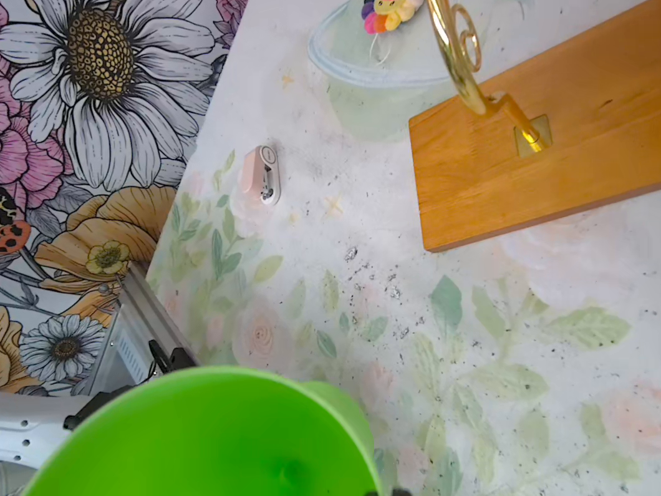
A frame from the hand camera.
The spot at pixel x=557, y=196 has a depth from the camera of 29.2cm.
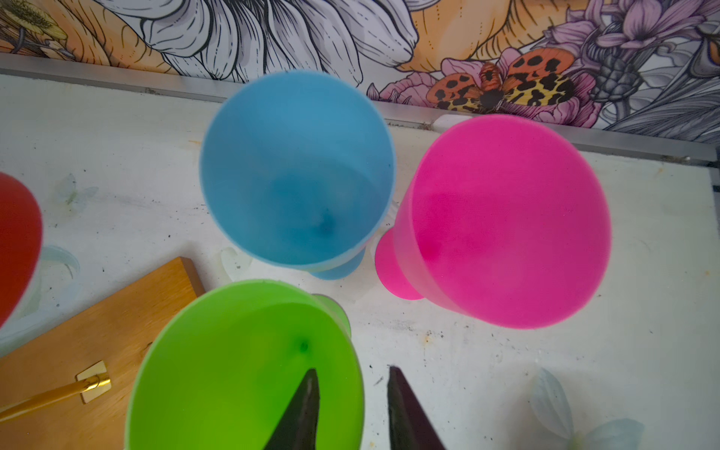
The spot at pixel x=555, y=203 has a depth from the camera of 12.2cm.
